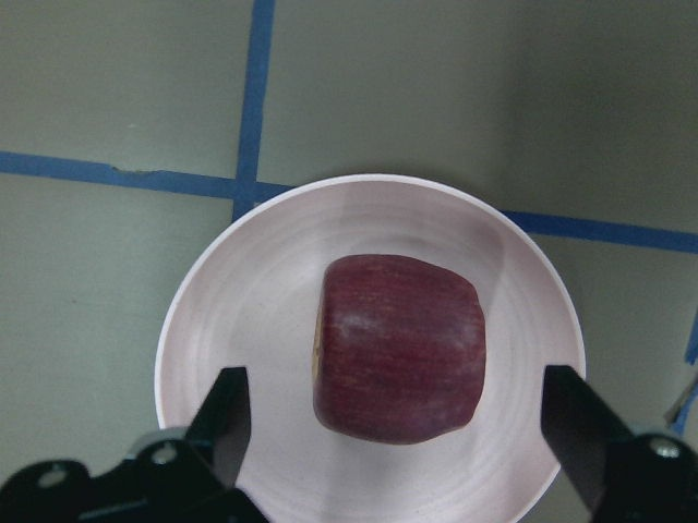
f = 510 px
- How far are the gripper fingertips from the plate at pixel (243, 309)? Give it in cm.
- 11 centimeters
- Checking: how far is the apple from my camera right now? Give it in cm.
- 17 centimeters
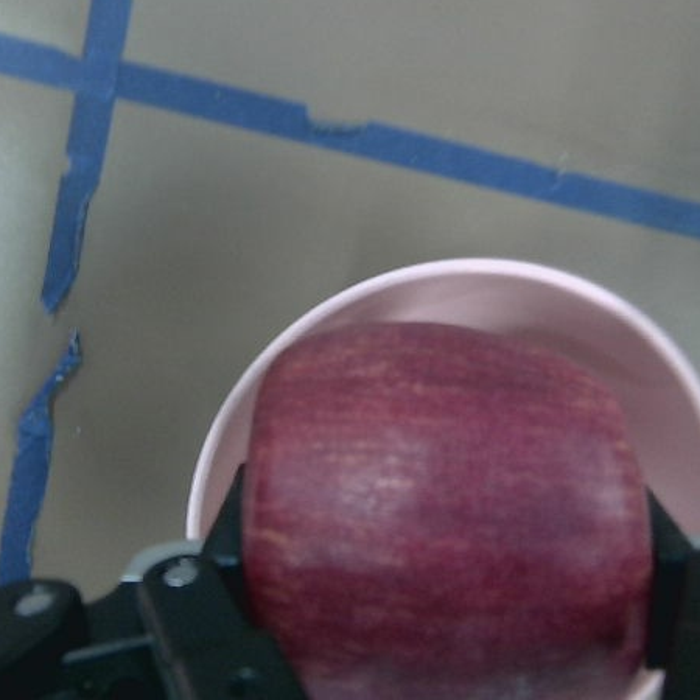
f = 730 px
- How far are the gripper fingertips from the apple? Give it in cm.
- 5 centimeters
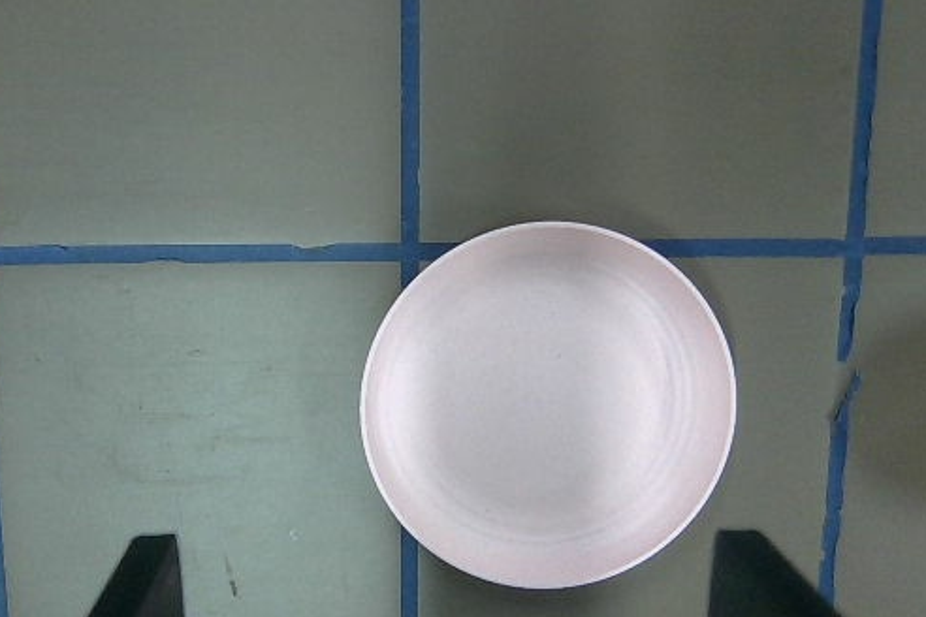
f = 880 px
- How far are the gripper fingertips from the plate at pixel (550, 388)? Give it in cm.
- 33 centimeters
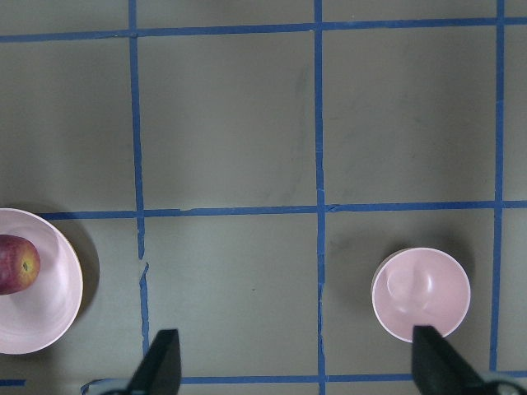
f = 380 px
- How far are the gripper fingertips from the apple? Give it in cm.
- 43 centimeters
